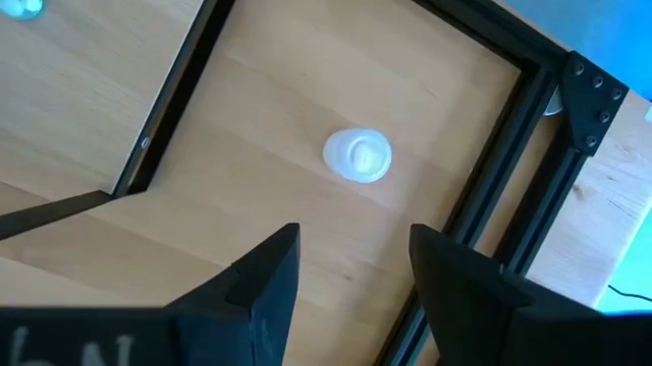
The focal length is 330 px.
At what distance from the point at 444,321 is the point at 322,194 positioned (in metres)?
0.179

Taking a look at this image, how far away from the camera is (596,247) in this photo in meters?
0.288

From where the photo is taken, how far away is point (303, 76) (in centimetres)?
24.1

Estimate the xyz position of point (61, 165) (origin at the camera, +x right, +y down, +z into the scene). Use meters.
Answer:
(-0.147, -0.008, 0.182)

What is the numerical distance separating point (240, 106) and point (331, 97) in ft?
0.217

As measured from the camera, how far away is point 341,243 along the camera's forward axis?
10.39 inches

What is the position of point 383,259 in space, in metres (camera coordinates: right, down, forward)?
(0.048, 0.065, 0.272)

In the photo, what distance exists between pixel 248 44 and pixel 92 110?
0.107 m

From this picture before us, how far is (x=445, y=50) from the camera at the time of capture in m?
0.255

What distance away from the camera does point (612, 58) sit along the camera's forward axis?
10.88 inches

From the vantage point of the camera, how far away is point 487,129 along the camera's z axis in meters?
0.270

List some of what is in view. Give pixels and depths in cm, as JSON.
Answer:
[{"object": "single white bottle", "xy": [358, 154], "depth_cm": 19.5}]

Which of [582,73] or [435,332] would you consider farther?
[582,73]

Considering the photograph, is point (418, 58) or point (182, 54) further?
point (418, 58)

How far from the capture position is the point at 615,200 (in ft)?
0.936

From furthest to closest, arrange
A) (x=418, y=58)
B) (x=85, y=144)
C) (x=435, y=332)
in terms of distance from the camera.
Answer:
1. (x=418, y=58)
2. (x=85, y=144)
3. (x=435, y=332)

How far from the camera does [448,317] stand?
7.9 centimetres

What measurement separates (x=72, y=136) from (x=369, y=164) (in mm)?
166
